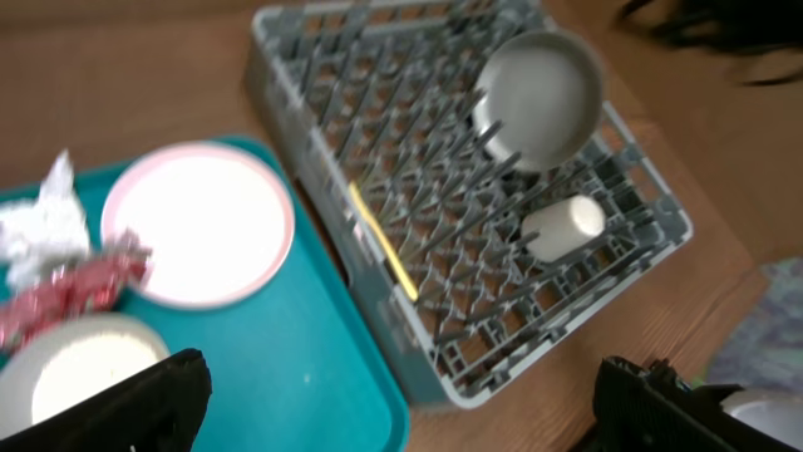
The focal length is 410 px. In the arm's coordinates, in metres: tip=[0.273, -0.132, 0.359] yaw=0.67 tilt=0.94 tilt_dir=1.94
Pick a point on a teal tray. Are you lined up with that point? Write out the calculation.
Teal tray: at (305, 389)
Spot straight below the gripper: (264, 400)
Error right in the image ≈ 0.039 m
Error up in the image ≈ 0.011 m
Image right, in the arm's axes = (cos(yaw), sin(yaw)) = (cos(0.67), sin(0.67)) = (0.784, 0.621)
Image up, in the arm's axes = (-sin(yaw), cos(yaw)) = (-0.621, 0.784)
Move = error right × image right + error up × image up = 0.039 × (0.784, 0.621) + 0.011 × (-0.621, 0.784) = (0.024, 0.033) m
Goal = tip + move = (0.273, -0.132) + (0.024, 0.033) = (0.297, -0.099) m
Distance to move = √(0.024² + 0.033²) = 0.041 m
Lined up (within 0.02 m)? 0.041 ≥ 0.02, so no
